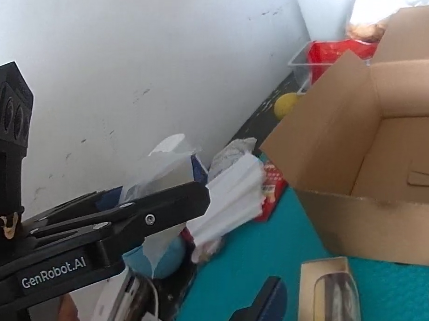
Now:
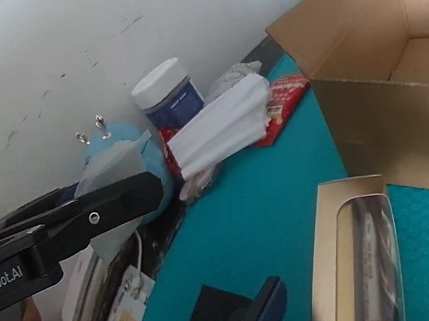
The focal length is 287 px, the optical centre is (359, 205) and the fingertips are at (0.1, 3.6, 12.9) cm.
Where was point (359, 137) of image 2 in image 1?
[332, 227]
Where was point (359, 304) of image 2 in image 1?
out of view
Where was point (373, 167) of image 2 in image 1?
[344, 246]
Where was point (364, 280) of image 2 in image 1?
out of view
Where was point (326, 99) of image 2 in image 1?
[305, 202]
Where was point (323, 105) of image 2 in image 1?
[303, 203]
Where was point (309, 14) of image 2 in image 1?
[292, 130]
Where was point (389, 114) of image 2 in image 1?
[351, 214]
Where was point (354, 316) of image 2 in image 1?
out of view
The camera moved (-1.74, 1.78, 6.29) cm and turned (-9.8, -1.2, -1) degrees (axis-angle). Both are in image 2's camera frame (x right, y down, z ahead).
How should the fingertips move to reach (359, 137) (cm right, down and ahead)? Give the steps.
In image 1: (332, 227)
Lens distortion: small
Without the rotation = (332, 227) rotated by (9.8, 1.2, 1) degrees = (338, 177)
Parallax in y = 177 − 137 = 40 px
Pixels from centre = 177 − 205 = -28 px
Depth = (focal length × move down − pixels from centre × move ahead) ÷ parallax = (287 × 1.78 − (-28) × 6.29) ÷ 40 = (510.86 − (-176.12)) ÷ 40 = 686.98 ÷ 40 = 17.2 cm
Right of the camera = (x − centre x) × depth ÷ focal length = (359 − 359) × 17.2 ÷ 287 = 0.0 cm
Down from the camera = (y − centre y) × depth ÷ focal length = (137 − 205) × 17.2 ÷ 287 = -4.1 cm
From the fingertips = (right, down, depth) − fingertips = (0.0, -4.1, 17.2) − (0.1, 3.6, 12.9) = (-0.1, -7.7, 4.3) cm
Between the fingers? no
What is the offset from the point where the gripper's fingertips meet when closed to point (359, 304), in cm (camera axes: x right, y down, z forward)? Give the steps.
In image 1: out of view, so can't triangulate
Depth by eye ≈ 11.3 cm
Right of the camera ≈ 0.0 cm
Down from the camera ≈ 4.1 cm
From the fingertips = (right, down, depth) − fingertips = (0.0, 4.1, 11.3) − (0.1, 3.6, 12.9) = (-0.1, 0.5, -1.6) cm
Between the fingers? yes
